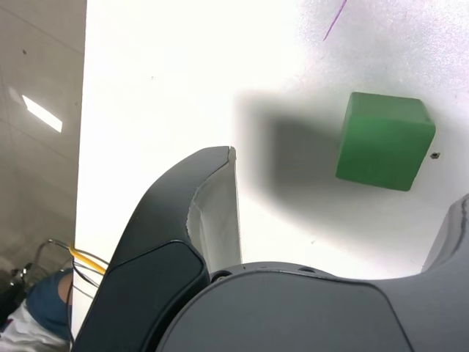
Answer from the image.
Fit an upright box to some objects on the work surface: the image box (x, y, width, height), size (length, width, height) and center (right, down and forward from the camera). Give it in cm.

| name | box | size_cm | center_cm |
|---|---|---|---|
| green cube | [336, 92, 99, 99] | [4.0, 4.0, 4.0] | [8.3, -2.3, 16.5] |

